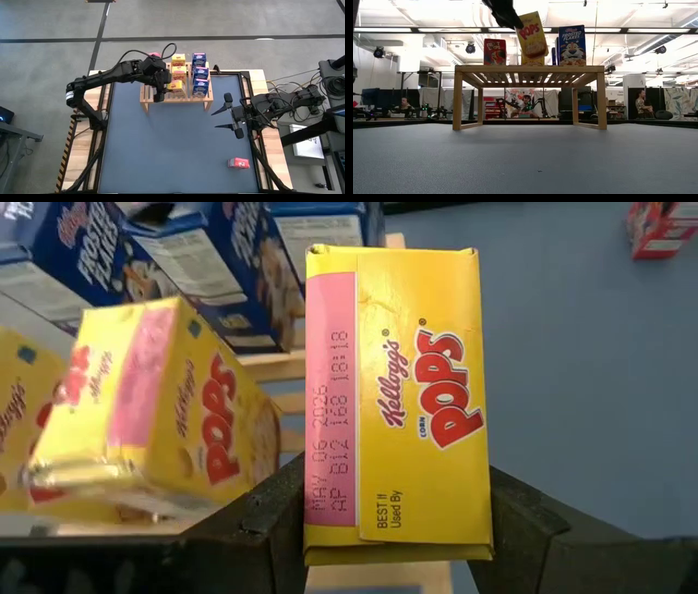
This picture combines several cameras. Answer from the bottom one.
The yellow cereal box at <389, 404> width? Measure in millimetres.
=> approximately 37mm
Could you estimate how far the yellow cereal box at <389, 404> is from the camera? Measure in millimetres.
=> approximately 71mm
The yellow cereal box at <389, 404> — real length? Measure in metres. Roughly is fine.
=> approximately 0.06m
